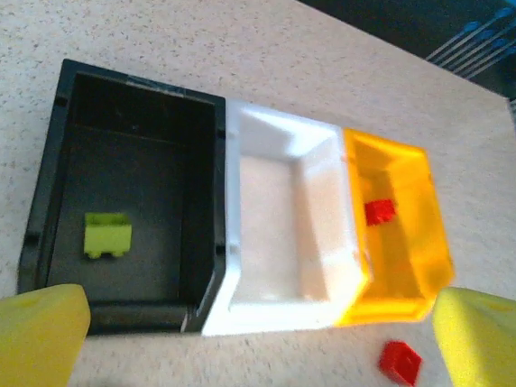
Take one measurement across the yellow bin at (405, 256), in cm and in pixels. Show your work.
Physical size ≈ 18.1 cm
Opposite edges: (394, 321), (400, 143)
Apparent size = sqrt((400 - 394)^2 + (321 - 143)^2) = 178 px
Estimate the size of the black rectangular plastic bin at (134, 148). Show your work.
Physical size ≈ 17.8 cm
Opposite edges: (107, 332), (161, 84)
Apparent size = sqrt((161 - 107)^2 + (332 - 84)^2) = 254 px
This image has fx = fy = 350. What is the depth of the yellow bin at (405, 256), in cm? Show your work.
Distance = focal length * physical size / apparent size = 350 * 18.1 / 178 = 35.6 cm
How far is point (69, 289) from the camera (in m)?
0.086
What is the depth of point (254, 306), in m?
0.273
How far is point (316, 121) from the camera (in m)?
0.326
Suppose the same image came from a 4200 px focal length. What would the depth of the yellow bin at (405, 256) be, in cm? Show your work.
Distance = focal length * physical size / apparent size = 4200 * 18.1 / 178 = 427.1 cm
